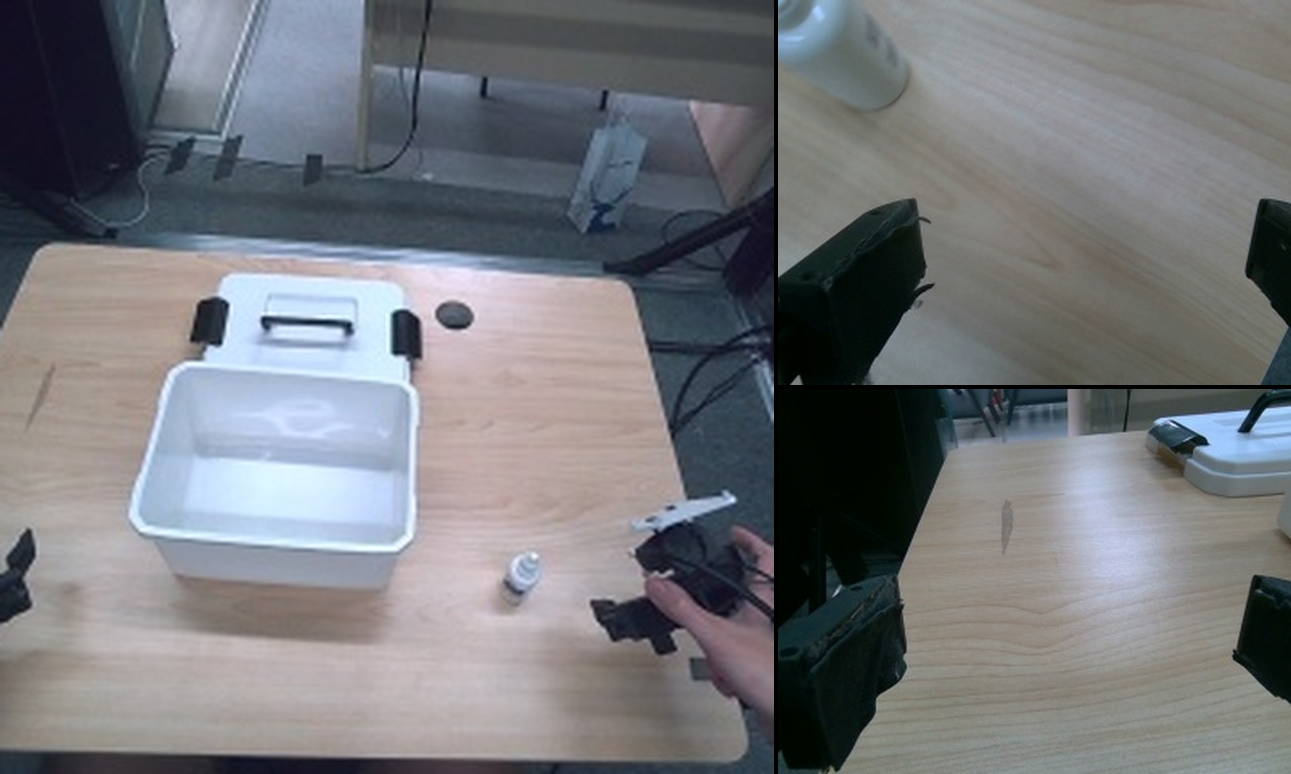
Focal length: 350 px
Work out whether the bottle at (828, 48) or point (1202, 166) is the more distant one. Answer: Point (1202, 166)
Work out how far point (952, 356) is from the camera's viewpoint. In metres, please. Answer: 0.143 m
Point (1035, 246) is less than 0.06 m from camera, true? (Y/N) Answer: N
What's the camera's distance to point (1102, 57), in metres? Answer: 0.148 m
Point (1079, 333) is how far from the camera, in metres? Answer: 0.143 m
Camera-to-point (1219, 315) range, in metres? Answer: 0.142 m
